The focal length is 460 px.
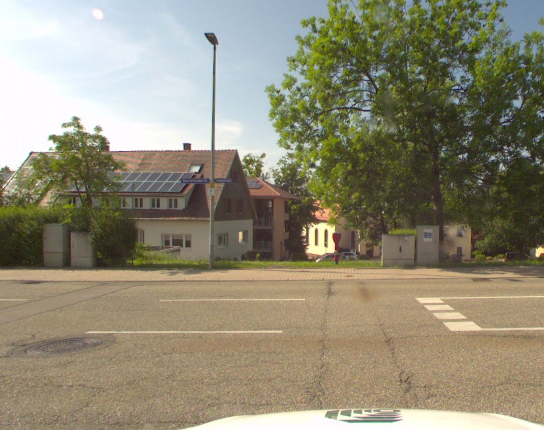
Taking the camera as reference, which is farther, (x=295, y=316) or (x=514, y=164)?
(x=514, y=164)

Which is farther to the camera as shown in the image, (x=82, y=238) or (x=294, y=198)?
(x=294, y=198)

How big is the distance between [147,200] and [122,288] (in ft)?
99.7

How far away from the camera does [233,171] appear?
148 feet

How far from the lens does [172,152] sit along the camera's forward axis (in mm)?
47021

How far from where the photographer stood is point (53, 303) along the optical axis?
35.0 feet

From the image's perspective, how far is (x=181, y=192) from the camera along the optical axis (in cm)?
4175

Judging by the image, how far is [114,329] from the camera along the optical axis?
25.4 feet

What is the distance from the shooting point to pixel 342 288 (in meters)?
11.3

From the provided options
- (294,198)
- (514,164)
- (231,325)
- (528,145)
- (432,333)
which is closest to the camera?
(432,333)

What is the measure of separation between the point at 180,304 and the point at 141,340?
3057 millimetres

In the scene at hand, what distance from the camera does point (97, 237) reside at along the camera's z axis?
17304 millimetres

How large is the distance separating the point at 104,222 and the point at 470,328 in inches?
547

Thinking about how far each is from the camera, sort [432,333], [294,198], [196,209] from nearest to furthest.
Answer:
1. [432,333]
2. [196,209]
3. [294,198]

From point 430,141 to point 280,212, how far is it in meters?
51.2

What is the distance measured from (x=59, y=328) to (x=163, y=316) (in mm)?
1550

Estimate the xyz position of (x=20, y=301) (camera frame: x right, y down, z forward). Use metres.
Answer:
(-5.21, 1.86, 11.02)

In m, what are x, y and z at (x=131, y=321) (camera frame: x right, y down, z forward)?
(-2.24, 1.76, 8.23)

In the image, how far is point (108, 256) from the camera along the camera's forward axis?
1748cm

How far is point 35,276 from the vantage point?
53.0ft

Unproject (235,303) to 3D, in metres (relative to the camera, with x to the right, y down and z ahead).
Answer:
(-0.65, 1.78, 9.59)

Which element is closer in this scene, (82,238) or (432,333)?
(432,333)

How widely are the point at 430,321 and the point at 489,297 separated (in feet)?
9.83
